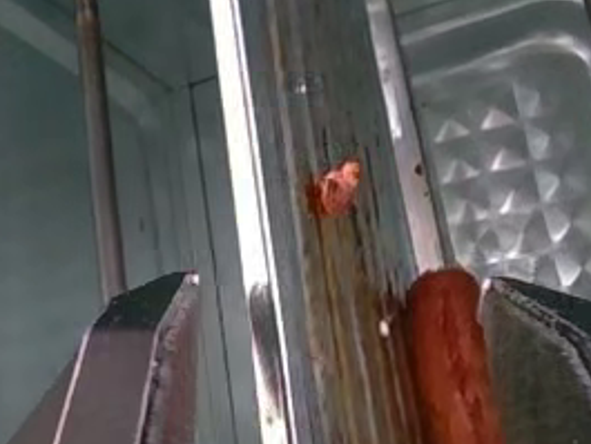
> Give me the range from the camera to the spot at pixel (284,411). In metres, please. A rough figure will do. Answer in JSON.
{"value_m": 0.08}
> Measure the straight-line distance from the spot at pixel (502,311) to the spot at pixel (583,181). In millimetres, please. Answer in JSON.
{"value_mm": 187}
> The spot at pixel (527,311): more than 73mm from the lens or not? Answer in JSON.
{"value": true}
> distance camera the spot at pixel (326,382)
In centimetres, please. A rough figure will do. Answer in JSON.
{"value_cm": 10}
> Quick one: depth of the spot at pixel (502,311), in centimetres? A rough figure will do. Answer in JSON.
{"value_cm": 10}
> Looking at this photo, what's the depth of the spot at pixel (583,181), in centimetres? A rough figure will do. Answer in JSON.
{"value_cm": 27}
